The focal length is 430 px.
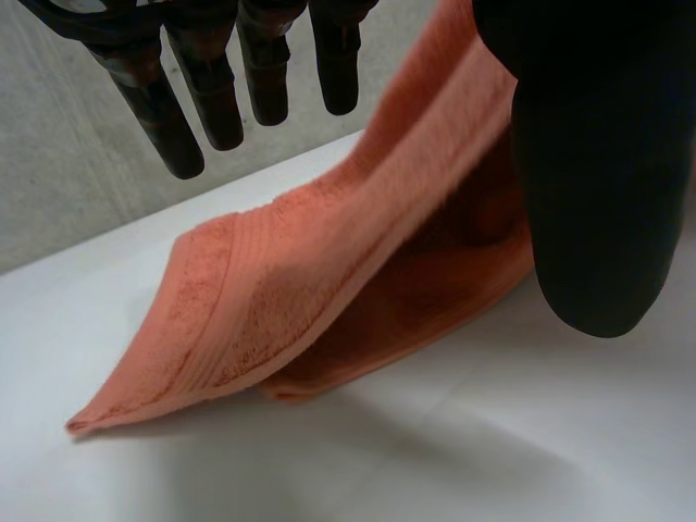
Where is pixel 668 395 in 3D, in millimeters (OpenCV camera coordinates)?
(171, 70, 226)

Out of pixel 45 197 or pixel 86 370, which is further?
pixel 45 197

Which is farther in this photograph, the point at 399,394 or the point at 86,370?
the point at 86,370

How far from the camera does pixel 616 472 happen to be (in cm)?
19.5

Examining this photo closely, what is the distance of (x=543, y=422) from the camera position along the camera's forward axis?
8.78 inches

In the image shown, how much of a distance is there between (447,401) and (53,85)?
557 millimetres

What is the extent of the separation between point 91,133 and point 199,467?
1.557ft

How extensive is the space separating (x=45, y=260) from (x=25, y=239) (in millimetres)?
33

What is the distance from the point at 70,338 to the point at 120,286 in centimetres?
7.7

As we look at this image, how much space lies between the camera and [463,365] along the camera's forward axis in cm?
26.5

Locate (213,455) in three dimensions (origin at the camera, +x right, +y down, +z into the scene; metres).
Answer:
(-0.074, 0.104, 0.232)

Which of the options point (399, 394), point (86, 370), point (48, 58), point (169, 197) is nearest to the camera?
point (399, 394)

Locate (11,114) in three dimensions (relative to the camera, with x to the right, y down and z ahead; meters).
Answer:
(-0.380, -0.169, 0.477)

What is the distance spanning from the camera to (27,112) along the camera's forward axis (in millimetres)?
486

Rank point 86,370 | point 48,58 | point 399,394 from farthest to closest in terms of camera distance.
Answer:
1. point 48,58
2. point 86,370
3. point 399,394

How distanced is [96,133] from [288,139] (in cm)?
28.4

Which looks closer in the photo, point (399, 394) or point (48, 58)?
point (399, 394)

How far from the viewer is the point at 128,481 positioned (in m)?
0.224

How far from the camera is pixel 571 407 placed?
9.00 inches

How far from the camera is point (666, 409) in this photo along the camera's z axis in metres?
0.220

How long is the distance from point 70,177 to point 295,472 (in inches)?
19.35

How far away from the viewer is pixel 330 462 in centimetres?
21.9

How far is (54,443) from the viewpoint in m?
0.252
